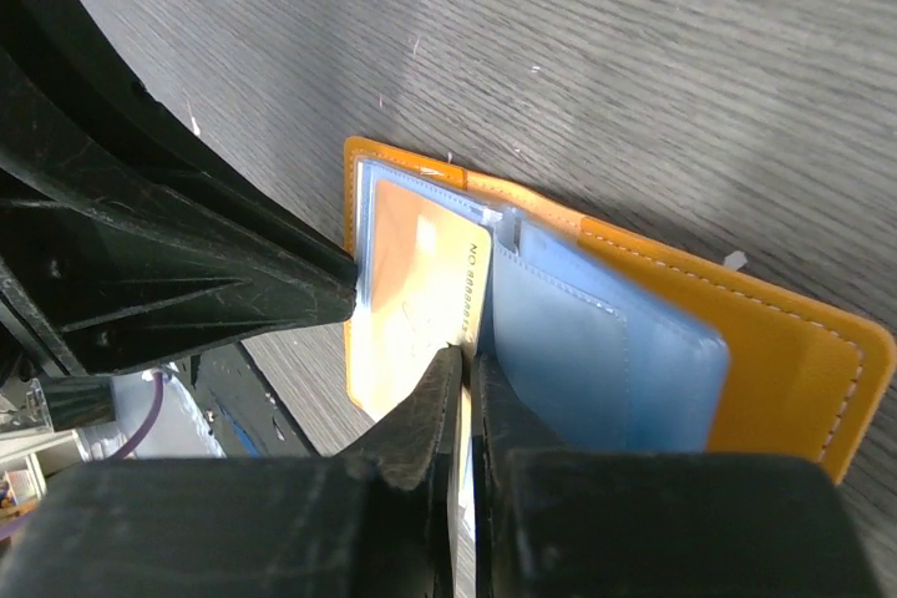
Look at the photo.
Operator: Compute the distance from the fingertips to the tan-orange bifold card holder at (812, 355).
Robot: 3.3 inches.
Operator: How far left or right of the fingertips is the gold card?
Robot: Left by 0.4 inches.
